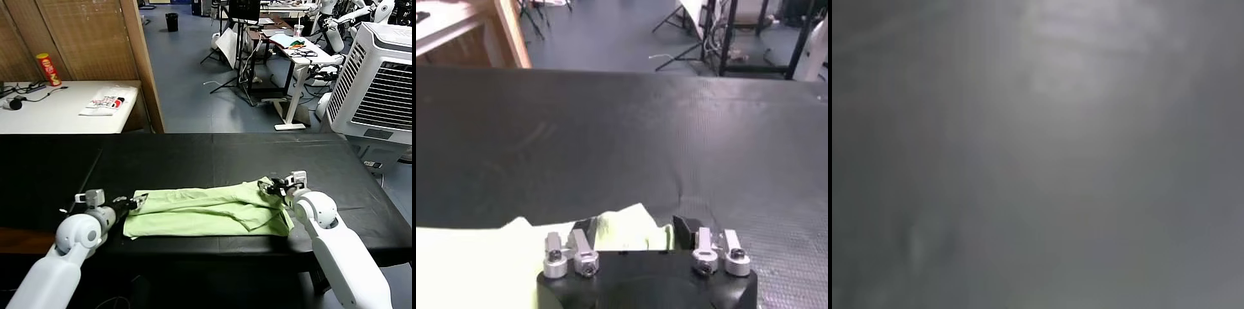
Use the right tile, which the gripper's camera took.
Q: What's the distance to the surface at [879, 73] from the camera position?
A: 0.354 m.
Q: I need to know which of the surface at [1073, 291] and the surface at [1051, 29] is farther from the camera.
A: The surface at [1051, 29] sits farther back.
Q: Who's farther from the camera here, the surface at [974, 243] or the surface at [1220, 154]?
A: The surface at [1220, 154] sits farther back.
